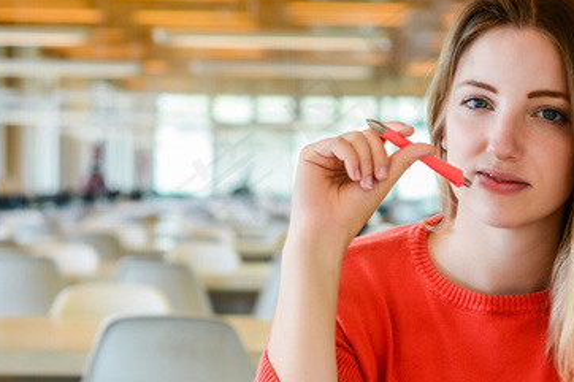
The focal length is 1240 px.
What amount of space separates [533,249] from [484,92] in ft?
0.65

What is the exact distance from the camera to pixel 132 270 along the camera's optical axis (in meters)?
4.24

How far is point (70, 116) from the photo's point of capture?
697 inches

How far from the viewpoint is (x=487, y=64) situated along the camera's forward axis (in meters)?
1.35

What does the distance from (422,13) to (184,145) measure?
42.4 ft

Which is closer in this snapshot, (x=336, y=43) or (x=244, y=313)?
(x=244, y=313)

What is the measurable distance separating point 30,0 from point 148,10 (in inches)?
61.8

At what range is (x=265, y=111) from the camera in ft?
87.5

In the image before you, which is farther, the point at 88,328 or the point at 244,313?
the point at 244,313

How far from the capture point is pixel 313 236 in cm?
127

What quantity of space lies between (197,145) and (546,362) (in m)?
24.6

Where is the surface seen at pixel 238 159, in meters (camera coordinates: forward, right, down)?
(18.28, -0.70, -0.46)

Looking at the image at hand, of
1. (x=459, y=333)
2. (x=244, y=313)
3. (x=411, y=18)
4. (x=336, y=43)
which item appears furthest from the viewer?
(x=411, y=18)

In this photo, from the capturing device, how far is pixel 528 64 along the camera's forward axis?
1336mm

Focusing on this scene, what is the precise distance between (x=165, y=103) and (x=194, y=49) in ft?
21.3

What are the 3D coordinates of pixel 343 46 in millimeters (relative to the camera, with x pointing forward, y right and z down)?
(10942, 495, -1260)

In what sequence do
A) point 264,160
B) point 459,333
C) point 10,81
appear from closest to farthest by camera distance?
point 459,333 → point 10,81 → point 264,160

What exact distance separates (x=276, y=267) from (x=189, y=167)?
69.7ft

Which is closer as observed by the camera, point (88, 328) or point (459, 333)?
point (459, 333)

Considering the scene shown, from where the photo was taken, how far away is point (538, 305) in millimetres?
1372

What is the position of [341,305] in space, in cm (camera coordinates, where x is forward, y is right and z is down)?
(138, 6, 13)

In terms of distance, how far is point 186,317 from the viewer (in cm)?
259

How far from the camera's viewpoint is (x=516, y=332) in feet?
4.45
